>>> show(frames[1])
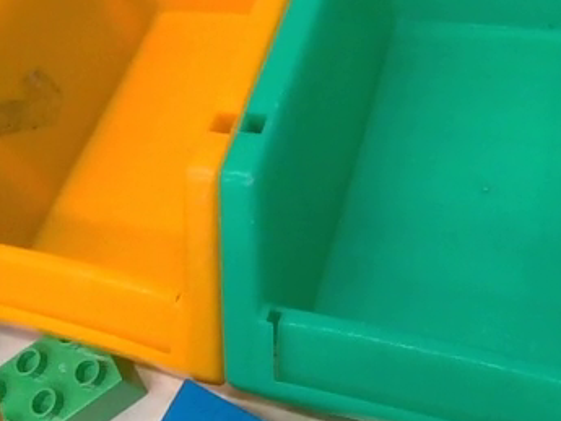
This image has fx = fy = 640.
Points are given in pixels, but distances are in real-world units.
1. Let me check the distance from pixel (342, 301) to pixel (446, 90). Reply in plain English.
As the crow flies, pixel (342, 301) to pixel (446, 90) is 96 millimetres.
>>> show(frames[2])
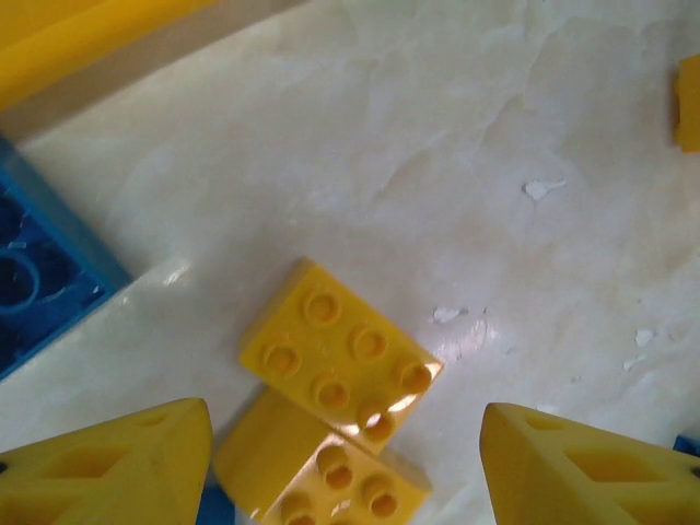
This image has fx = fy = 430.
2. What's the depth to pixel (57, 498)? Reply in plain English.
The camera is separated from pixel (57, 498) by 58 millimetres.
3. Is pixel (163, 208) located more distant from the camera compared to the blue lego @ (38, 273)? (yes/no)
Yes.
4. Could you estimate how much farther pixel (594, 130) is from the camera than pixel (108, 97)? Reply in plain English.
The difference in camera distance, pixel (594, 130) minus pixel (108, 97), is 34 millimetres.
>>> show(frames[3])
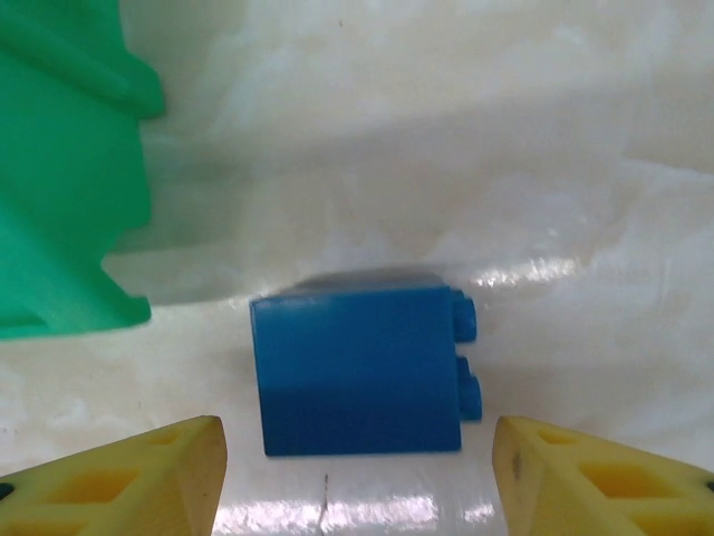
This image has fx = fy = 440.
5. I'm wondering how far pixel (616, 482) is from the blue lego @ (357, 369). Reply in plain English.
The distance from the blue lego @ (357, 369) to pixel (616, 482) is 47 millimetres.
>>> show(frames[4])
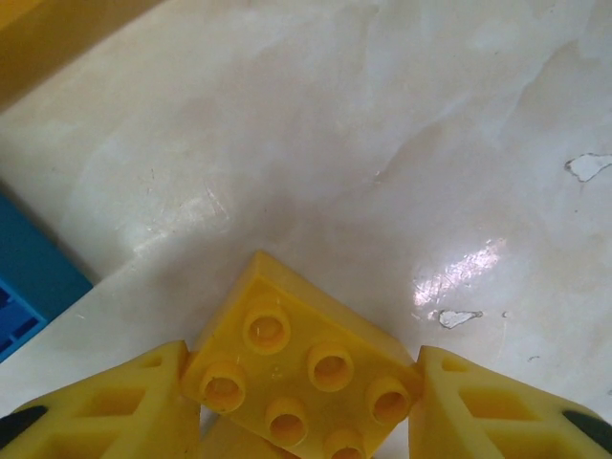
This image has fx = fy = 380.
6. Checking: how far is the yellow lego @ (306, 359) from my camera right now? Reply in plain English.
The distance between the camera and the yellow lego @ (306, 359) comes out to 80 millimetres.
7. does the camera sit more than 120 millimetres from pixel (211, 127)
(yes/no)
No.
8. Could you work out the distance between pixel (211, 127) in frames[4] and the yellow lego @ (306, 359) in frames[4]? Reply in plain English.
Measured point to point, pixel (211, 127) in frames[4] and the yellow lego @ (306, 359) in frames[4] are 56 millimetres apart.
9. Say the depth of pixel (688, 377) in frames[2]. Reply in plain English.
Judging by eye, pixel (688, 377) in frames[2] is 166 millimetres from the camera.
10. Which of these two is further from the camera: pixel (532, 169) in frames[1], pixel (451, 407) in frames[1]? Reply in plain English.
Depth comparison of pixel (532, 169) in frames[1] and pixel (451, 407) in frames[1]: the farther is pixel (532, 169) in frames[1].
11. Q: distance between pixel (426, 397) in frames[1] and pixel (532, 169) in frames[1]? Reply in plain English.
Going straight from pixel (426, 397) in frames[1] to pixel (532, 169) in frames[1] covers 100 millimetres.
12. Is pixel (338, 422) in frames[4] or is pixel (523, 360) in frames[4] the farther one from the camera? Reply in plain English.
Between pixel (338, 422) in frames[4] and pixel (523, 360) in frames[4], the more distant from the lens is pixel (523, 360) in frames[4].
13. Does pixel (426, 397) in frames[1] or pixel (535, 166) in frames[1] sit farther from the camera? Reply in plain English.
Between pixel (535, 166) in frames[1] and pixel (426, 397) in frames[1], the one that lies farther from the camera is pixel (535, 166) in frames[1].
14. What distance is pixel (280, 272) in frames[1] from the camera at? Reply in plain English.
In camera coordinates, pixel (280, 272) in frames[1] has a depth of 186 millimetres.
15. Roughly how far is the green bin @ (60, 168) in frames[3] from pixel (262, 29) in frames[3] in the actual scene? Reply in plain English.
The Euclidean distance from the green bin @ (60, 168) in frames[3] to pixel (262, 29) in frames[3] measures 60 millimetres.
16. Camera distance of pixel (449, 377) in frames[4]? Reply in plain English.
Judging by eye, pixel (449, 377) in frames[4] is 75 millimetres from the camera.
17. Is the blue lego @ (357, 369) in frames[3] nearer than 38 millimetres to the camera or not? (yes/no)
No.
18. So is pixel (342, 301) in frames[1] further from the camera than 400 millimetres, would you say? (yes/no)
No.
